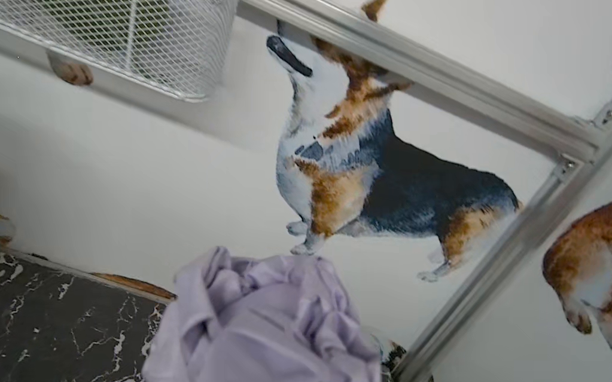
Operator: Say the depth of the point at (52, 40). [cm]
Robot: 32.4
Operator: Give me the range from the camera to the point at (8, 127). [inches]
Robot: 19.1
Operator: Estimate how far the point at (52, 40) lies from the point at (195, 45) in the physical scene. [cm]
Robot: 11.3
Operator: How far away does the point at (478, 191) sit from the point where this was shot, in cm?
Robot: 54.6
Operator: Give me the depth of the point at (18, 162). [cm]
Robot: 50.7
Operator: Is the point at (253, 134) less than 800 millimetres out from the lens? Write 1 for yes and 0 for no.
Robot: 1
